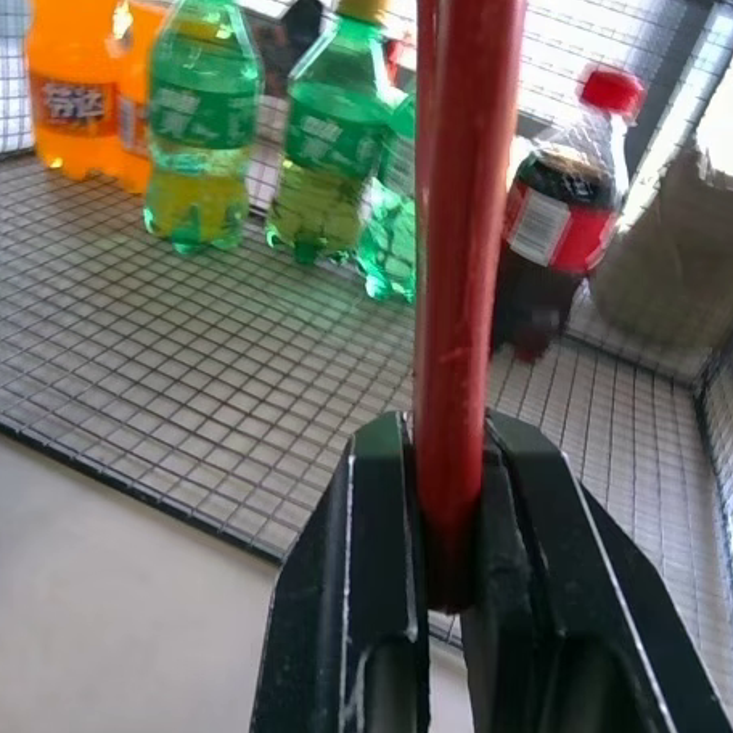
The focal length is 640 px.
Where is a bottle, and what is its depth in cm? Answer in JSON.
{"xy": [208, 76], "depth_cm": 31.6}
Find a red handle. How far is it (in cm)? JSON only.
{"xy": [468, 26], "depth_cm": 5.3}
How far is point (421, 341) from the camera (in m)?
0.063
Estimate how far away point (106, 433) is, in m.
0.244
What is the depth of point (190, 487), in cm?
23.4
